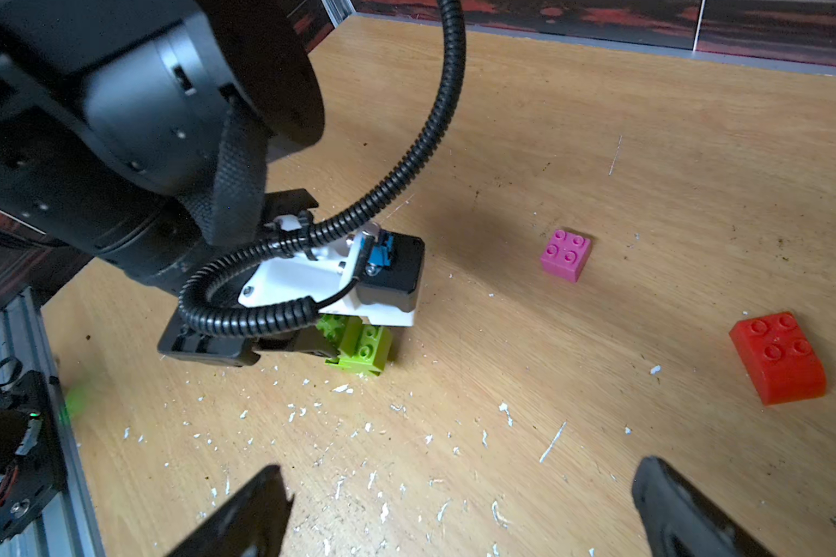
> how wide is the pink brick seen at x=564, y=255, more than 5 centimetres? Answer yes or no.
No
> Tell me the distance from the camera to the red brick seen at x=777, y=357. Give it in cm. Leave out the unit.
22.2
